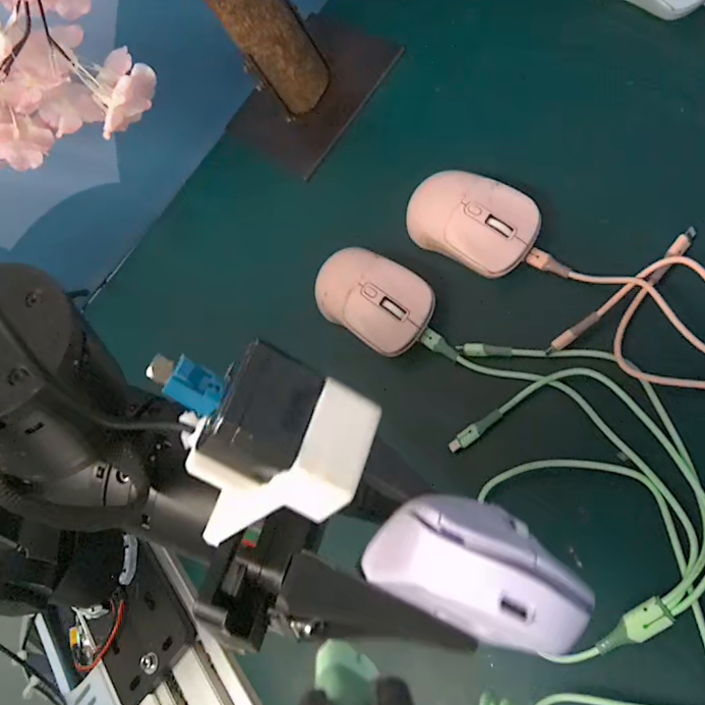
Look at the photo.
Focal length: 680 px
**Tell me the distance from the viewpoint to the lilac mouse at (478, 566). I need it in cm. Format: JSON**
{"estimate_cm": 20.3}

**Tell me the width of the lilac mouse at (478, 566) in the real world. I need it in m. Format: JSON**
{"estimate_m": 0.037}

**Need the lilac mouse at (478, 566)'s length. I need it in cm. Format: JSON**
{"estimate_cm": 6.6}

